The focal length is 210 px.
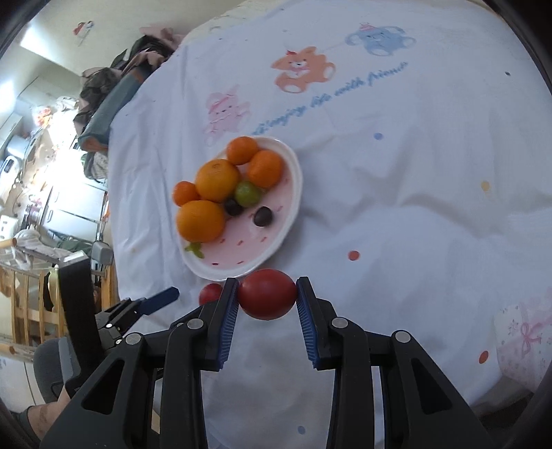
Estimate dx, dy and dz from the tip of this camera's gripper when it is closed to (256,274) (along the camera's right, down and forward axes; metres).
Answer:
(-0.007, -0.012, -0.015)

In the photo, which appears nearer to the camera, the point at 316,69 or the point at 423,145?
the point at 423,145

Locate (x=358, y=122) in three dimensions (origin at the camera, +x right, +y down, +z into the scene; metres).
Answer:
(0.107, -0.127, 0.212)

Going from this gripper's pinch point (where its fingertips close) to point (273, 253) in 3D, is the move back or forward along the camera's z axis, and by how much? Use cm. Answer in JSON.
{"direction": "forward", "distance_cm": 7.3}

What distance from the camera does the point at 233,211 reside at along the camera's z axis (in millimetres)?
269

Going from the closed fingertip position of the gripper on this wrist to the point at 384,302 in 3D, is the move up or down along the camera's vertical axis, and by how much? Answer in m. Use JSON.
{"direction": "down", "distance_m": 0.024}

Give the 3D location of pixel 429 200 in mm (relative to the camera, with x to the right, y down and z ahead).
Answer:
(151, -28, 156)

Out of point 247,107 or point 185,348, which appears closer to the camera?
point 185,348

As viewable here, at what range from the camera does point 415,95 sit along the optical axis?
0.173 metres

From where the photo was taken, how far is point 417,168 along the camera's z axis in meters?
0.166

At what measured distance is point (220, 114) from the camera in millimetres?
361

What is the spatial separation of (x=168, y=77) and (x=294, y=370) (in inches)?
31.88

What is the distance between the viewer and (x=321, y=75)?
0.849ft

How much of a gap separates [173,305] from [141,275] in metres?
0.093

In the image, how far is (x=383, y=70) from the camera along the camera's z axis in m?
0.203

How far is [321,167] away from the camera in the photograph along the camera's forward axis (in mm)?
224

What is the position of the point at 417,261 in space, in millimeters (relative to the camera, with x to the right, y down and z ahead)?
(128, 28, 148)

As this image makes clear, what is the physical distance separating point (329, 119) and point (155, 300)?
0.308 metres

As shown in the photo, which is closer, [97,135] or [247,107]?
[247,107]

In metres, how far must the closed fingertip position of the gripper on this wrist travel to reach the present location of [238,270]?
0.101

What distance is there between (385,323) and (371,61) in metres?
0.342

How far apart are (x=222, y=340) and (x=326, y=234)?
0.154 m

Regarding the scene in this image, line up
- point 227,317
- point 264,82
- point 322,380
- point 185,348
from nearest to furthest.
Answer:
point 185,348 → point 227,317 → point 322,380 → point 264,82

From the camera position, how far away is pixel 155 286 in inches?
11.66

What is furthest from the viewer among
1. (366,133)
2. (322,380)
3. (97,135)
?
(97,135)

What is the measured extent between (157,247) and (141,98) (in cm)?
54.9

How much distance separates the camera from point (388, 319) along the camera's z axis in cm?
14.3
